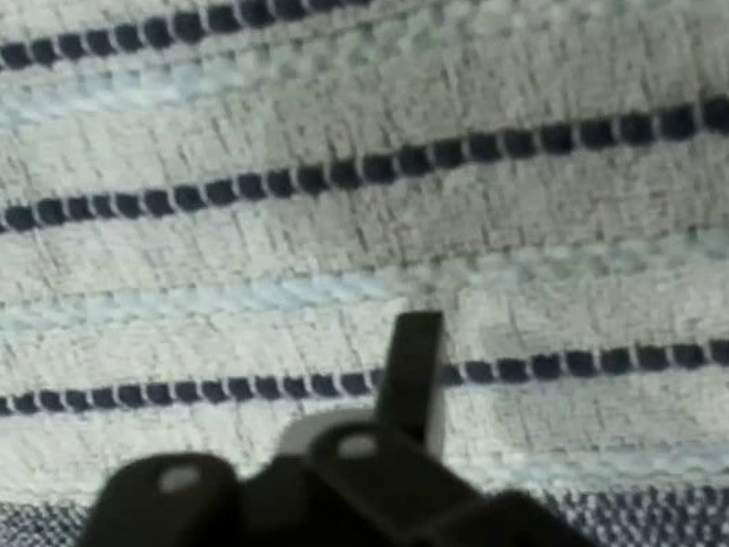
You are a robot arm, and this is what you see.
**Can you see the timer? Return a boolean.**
False

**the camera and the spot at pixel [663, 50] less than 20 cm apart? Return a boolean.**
True

